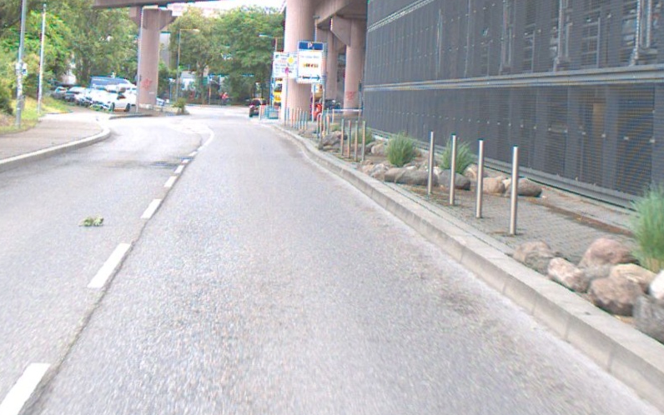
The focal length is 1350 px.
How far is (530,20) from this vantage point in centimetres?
2742

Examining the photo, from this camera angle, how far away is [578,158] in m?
23.6

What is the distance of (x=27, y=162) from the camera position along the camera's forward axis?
28.2 meters

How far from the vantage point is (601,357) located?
823 centimetres

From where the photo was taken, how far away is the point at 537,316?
9.73m

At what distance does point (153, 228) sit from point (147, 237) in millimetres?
1059

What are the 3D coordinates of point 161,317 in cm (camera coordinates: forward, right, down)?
(940, -119, 72)

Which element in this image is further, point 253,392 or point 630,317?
point 630,317

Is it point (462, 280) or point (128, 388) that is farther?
point (462, 280)

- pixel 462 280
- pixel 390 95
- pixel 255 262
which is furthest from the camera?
pixel 390 95

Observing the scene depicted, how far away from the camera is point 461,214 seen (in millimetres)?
16494

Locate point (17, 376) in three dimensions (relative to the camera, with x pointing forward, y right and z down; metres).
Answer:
(7.24, -1.69, 0.86)

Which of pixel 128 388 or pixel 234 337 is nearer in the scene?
pixel 128 388

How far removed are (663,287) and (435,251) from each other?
3.78 m

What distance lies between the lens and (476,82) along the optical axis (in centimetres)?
3348

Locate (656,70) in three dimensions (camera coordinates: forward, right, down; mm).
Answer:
(19090, 4561, -1848)

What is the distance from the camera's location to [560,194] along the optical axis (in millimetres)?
23192

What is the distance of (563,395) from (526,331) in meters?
1.91

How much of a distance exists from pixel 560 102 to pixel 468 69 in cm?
1039

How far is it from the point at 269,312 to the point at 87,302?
134 cm

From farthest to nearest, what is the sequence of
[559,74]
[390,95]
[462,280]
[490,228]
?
[390,95] > [559,74] > [490,228] > [462,280]

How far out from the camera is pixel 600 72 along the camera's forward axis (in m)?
22.0

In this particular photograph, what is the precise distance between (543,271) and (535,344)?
233 centimetres
